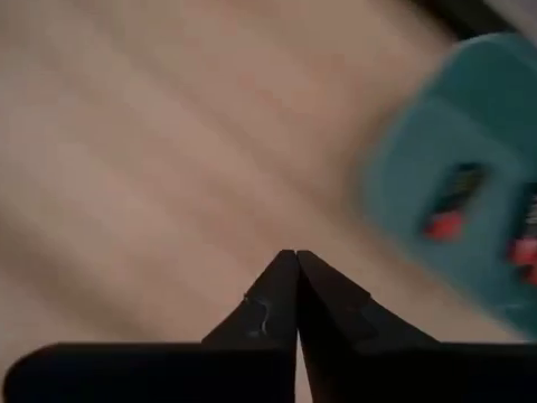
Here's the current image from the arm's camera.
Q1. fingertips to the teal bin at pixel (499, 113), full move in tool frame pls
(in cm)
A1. For the tool tip to get to the teal bin at pixel (499, 113), move it 12.5 cm to the right, 3.2 cm up and 11.3 cm forward.

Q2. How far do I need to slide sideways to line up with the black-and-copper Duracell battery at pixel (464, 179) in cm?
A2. The sideways correction needed to align the end effector with the black-and-copper Duracell battery at pixel (464, 179) is 11.3 cm to the right.

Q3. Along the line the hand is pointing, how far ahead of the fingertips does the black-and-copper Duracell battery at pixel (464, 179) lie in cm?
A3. The black-and-copper Duracell battery at pixel (464, 179) lies ahead of the gripper tips, along the gripper axis, by 11.2 cm.

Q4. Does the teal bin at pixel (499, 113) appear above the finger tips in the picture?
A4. Yes.

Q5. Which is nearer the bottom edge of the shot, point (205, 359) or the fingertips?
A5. Point (205, 359) is closer to the bottom edge than the fingertips.

